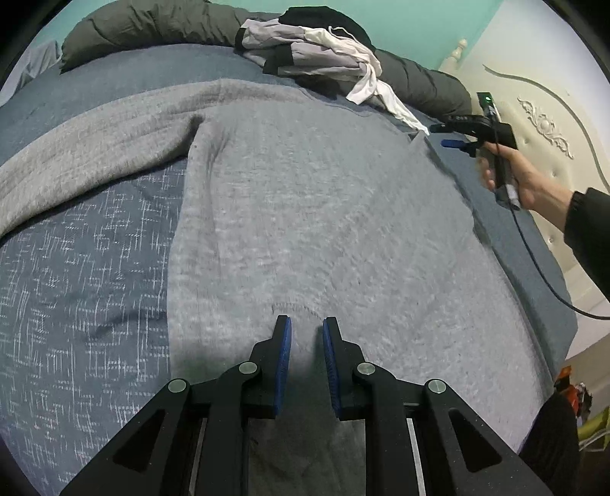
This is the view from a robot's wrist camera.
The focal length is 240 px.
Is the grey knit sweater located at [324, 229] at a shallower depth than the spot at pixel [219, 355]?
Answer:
No
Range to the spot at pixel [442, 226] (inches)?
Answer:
Roughly 10 inches
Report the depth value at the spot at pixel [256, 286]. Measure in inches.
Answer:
Roughly 6 inches
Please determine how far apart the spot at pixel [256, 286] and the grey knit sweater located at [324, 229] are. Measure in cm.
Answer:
Roughly 8 centimeters
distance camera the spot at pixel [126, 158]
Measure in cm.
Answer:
Roughly 14 centimeters
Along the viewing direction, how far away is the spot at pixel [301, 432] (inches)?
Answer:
Roughly 4 inches
